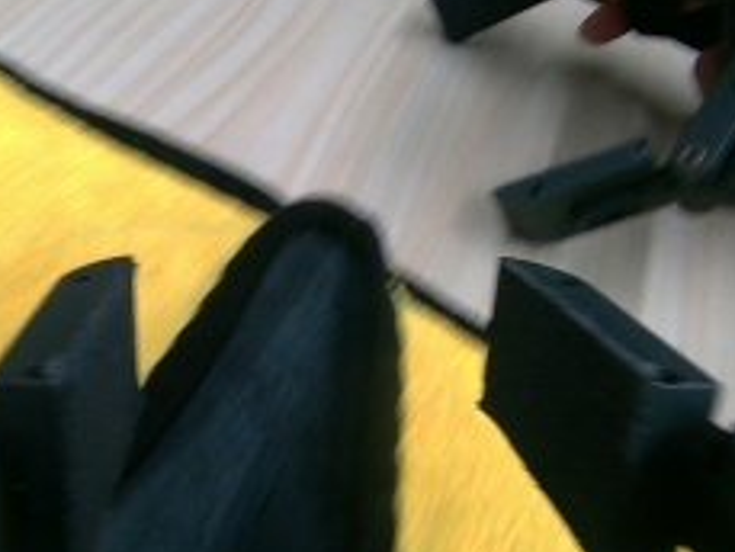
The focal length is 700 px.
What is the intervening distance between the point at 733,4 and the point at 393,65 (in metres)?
0.099

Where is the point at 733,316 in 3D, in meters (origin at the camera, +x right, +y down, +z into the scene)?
(0.107, 0.012, 0.227)

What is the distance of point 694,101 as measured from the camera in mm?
302

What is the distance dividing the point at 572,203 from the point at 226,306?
3.83 inches

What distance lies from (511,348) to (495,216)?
0.121m

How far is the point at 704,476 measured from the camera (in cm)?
7.6

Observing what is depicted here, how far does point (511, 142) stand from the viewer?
0.242 m

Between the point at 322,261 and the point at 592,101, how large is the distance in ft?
0.512

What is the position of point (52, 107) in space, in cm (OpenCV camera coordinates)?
(-8.2, -4.4, 17.1)

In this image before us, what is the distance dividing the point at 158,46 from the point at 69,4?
0.032m

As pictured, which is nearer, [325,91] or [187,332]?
[187,332]

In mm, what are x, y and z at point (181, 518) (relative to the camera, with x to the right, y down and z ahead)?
(-34, 44, 123)

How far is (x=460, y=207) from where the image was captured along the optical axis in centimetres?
21.4

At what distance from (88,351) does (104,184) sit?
105 mm

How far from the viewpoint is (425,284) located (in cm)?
18.5

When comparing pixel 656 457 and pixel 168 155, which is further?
pixel 168 155

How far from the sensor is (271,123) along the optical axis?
0.679 feet

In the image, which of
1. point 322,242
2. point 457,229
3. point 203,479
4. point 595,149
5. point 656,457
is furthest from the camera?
point 595,149

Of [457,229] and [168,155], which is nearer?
[168,155]

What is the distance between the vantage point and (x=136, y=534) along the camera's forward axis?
11.8cm

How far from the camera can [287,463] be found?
136 millimetres

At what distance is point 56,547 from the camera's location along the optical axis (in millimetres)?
67

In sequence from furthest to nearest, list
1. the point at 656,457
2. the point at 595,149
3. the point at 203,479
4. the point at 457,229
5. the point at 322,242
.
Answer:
the point at 595,149
the point at 457,229
the point at 322,242
the point at 203,479
the point at 656,457
